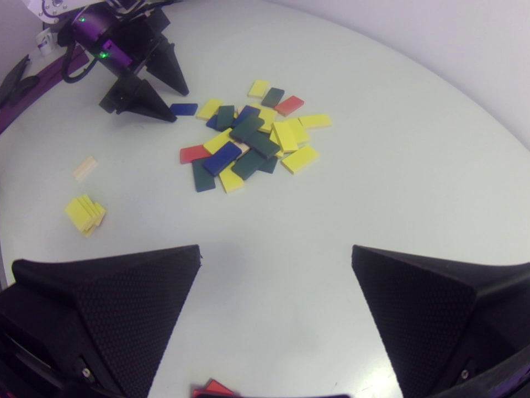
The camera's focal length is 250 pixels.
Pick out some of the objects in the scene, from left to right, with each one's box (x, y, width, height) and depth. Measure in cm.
1. blue block: [170, 103, 28, 13], 33.1 cm
2. red block: [180, 145, 30, 19], 28.4 cm
3. dark green block: [192, 158, 23, 34], 26.6 cm
4. yellow block: [195, 98, 27, 22], 33.4 cm
5. blue block: [203, 142, 39, 34], 27.0 cm
6. yellow block: [203, 128, 28, 26], 28.6 cm
7. dark green block: [216, 105, 19, 26], 31.6 cm
8. yellow block: [218, 161, 26, 32], 26.6 cm
9. dark green block: [230, 116, 34, 26], 28.5 cm
10. dark green block: [231, 149, 35, 31], 27.3 cm
11. blue block: [232, 106, 28, 21], 31.4 cm
12. dark green block: [245, 134, 35, 25], 28.0 cm
13. yellow block: [248, 80, 20, 18], 35.8 cm
14. dark green block: [258, 156, 21, 18], 28.1 cm
15. yellow block: [273, 122, 26, 31], 29.8 cm
16. red block: [274, 96, 30, 21], 33.8 cm
17. yellow block: [282, 145, 37, 29], 28.5 cm
18. yellow block: [284, 118, 26, 27], 30.7 cm
19. yellow block: [299, 114, 33, 14], 32.7 cm

